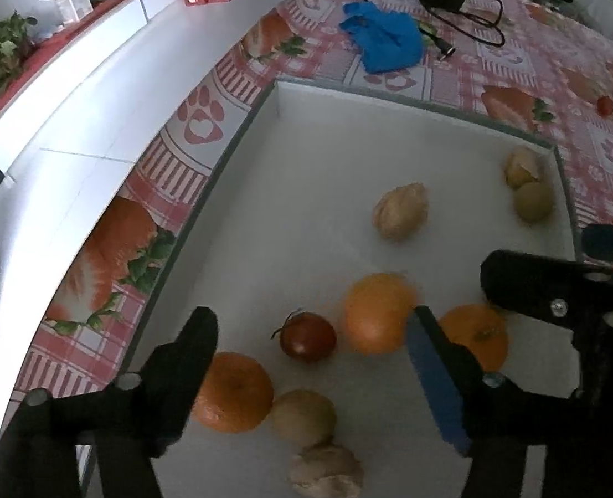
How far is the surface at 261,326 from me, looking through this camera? 164 mm.
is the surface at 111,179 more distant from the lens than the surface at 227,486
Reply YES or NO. YES.
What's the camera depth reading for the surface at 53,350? 136 mm.
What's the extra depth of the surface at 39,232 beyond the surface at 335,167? 635 mm.
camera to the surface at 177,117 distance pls 197 mm.
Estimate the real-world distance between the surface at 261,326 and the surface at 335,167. 110 mm.
